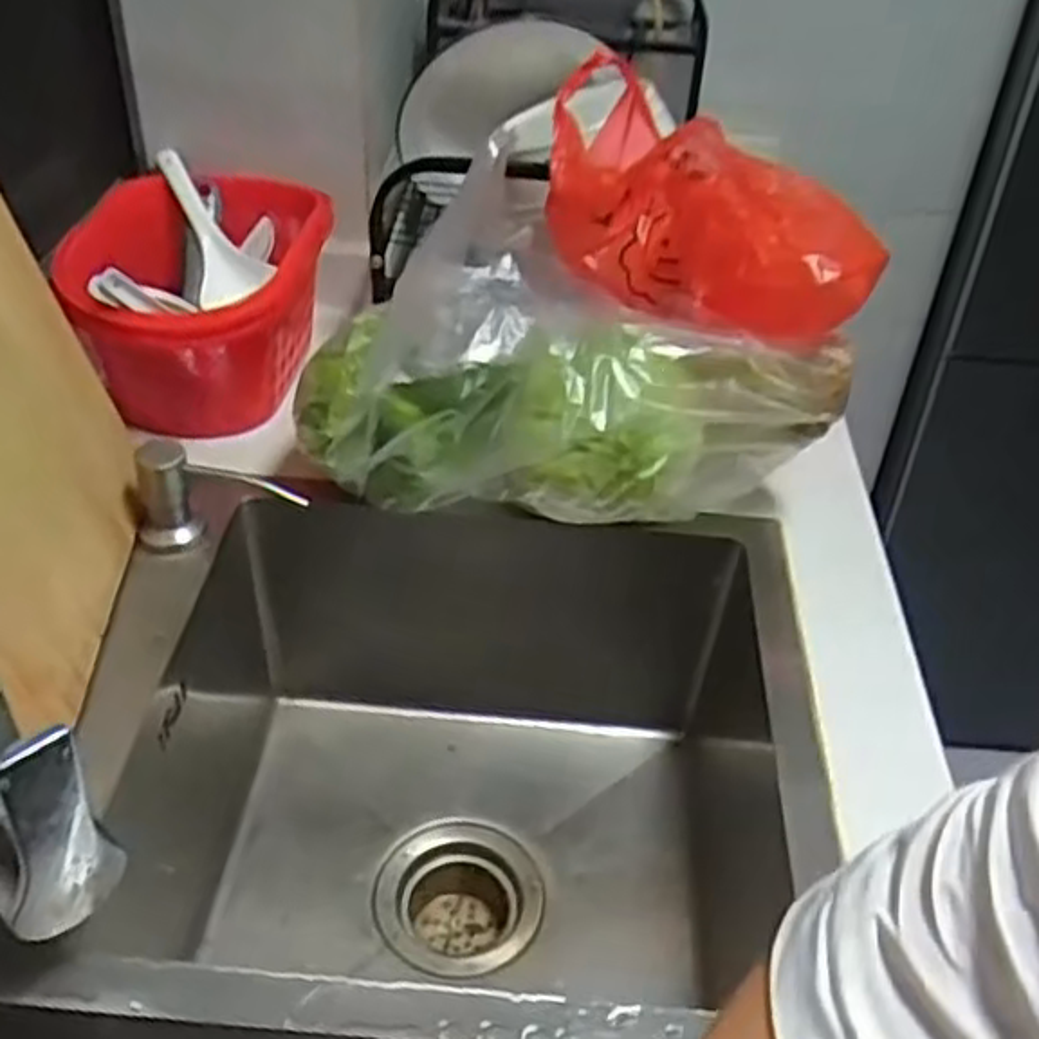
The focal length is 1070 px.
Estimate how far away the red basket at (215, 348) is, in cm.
79.2
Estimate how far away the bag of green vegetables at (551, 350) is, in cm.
64.6
